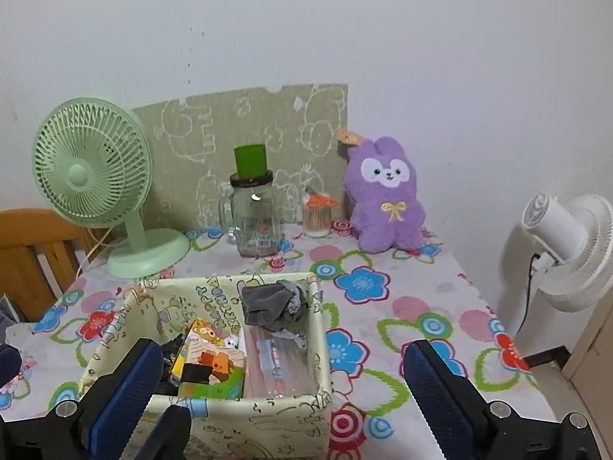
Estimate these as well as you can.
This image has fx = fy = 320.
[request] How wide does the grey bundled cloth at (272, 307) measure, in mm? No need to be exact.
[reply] 57
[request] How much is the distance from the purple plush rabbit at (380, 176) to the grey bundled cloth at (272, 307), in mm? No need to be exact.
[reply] 359
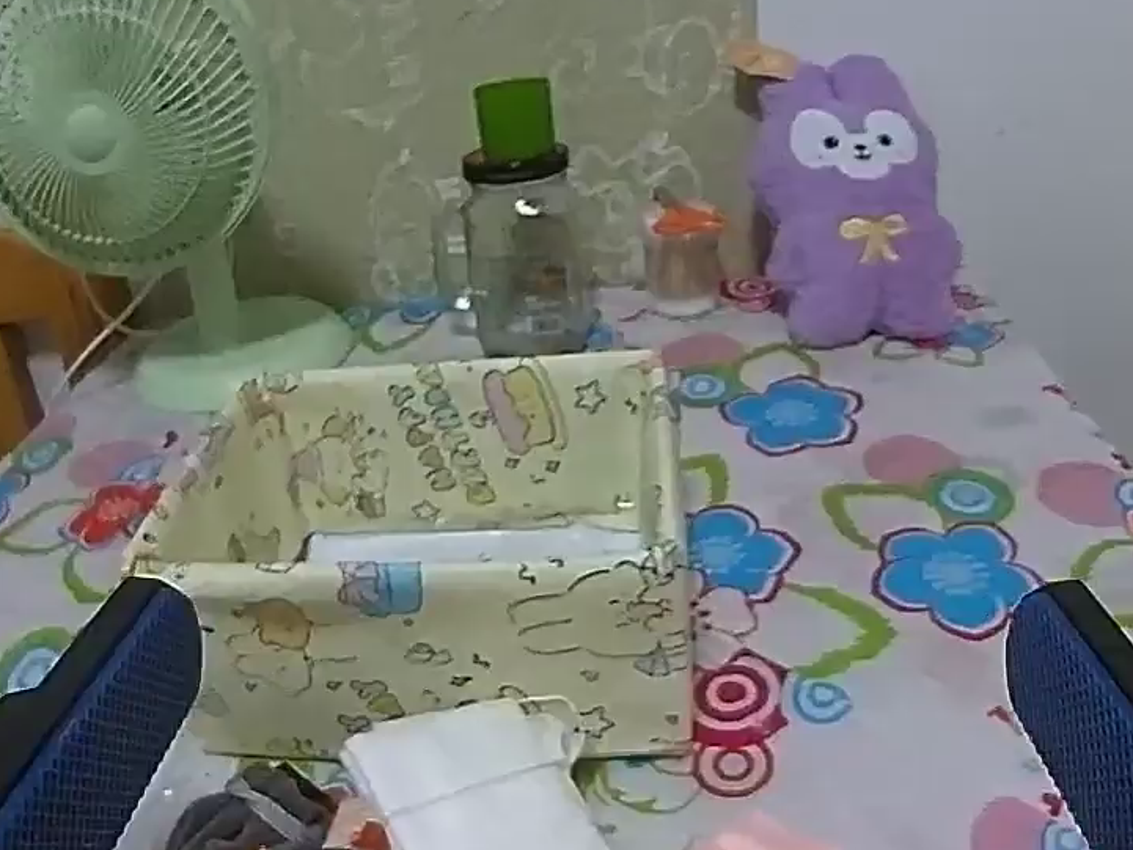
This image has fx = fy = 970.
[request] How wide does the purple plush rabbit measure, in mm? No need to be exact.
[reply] 119
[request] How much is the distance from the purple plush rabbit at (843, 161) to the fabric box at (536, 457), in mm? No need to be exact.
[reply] 332
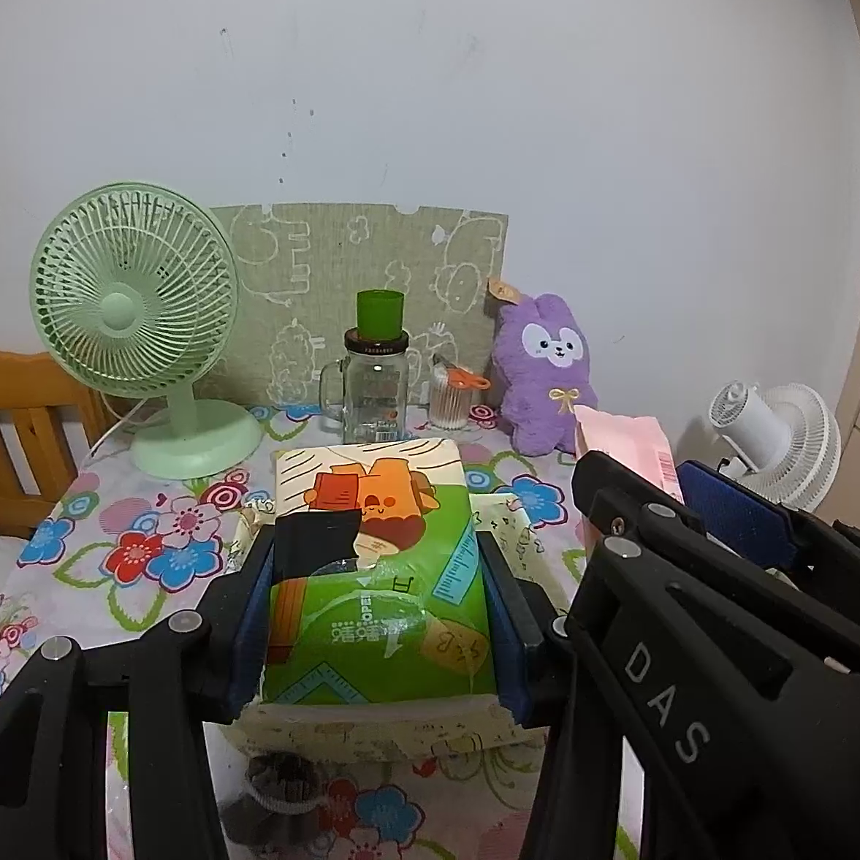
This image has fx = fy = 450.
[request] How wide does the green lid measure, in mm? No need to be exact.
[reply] 48
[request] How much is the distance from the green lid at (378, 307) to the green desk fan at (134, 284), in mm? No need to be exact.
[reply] 247
